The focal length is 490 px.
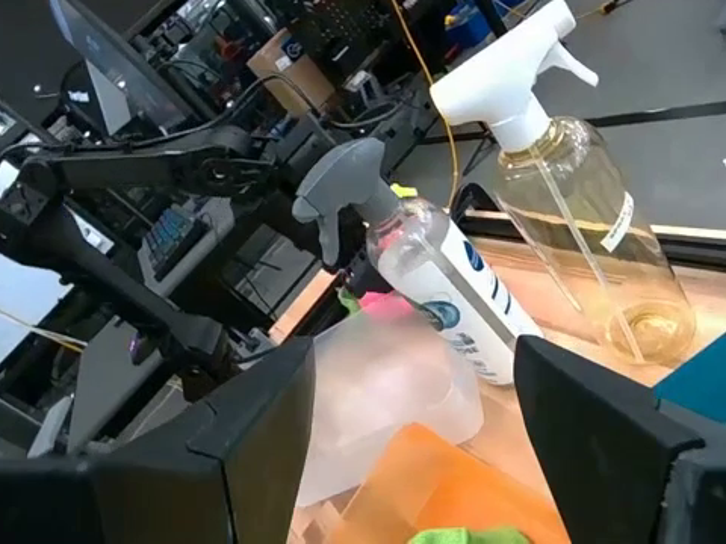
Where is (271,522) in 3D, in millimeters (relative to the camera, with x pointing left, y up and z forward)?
(14, -39, 77)

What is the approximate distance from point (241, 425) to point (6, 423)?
2303mm

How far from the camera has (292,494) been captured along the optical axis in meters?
0.088

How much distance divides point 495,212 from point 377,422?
0.355 meters

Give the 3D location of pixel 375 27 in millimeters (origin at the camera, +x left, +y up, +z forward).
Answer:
(-69, 1276, 2571)

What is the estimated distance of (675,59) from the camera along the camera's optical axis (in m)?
2.296

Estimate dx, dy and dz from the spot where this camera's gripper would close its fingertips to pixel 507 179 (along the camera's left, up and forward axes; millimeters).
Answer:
(-81, 80, 212)

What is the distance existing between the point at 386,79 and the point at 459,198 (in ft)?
8.205

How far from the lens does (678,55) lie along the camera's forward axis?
2306 millimetres

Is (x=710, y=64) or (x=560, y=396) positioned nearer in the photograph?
(x=560, y=396)

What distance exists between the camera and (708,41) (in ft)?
7.272

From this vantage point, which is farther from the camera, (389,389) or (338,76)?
(338,76)

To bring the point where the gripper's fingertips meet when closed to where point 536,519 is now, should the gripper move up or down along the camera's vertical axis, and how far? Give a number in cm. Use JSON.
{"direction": "down", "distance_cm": 16.6}

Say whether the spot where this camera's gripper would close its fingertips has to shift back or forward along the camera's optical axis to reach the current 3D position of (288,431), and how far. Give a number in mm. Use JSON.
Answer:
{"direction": "back", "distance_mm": 25}

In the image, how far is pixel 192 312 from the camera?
41.26 inches

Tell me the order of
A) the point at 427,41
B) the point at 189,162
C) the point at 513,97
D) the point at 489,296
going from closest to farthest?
the point at 513,97 → the point at 489,296 → the point at 189,162 → the point at 427,41

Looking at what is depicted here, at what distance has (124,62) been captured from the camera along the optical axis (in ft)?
3.294

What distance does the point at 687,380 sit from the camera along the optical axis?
0.303 m

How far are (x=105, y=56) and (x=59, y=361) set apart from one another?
2.679 m

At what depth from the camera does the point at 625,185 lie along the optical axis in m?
0.315

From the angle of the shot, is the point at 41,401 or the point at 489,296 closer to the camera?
the point at 489,296

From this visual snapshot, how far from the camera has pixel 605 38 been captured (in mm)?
2895

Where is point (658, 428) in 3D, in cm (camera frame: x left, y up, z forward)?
(-4.0, -2.1, 6.5)

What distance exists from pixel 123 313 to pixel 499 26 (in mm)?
3404

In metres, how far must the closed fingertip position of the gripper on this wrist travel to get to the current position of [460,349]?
0.340

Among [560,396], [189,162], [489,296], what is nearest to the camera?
[560,396]

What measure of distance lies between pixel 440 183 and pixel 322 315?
7.648 feet
